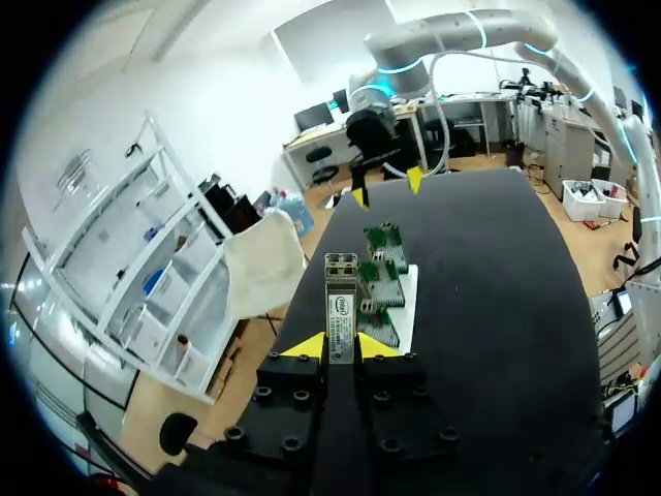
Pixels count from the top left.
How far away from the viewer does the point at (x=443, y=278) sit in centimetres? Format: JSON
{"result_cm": 40.7}
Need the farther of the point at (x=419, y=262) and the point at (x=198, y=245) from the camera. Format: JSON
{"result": "point at (x=198, y=245)"}
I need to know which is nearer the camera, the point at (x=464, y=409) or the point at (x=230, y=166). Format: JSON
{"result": "point at (x=464, y=409)"}
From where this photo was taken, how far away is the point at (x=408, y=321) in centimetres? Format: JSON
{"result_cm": 37.0}
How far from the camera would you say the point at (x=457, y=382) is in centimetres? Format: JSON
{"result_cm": 25.9}
